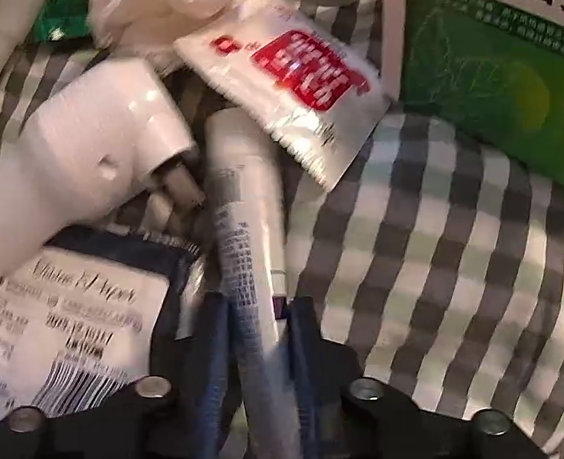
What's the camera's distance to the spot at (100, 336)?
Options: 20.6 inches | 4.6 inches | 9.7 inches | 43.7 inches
4.6 inches

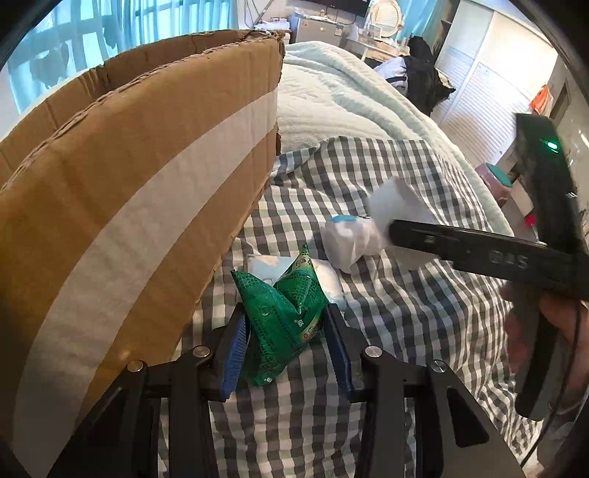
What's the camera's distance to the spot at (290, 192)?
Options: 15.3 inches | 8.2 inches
8.2 inches

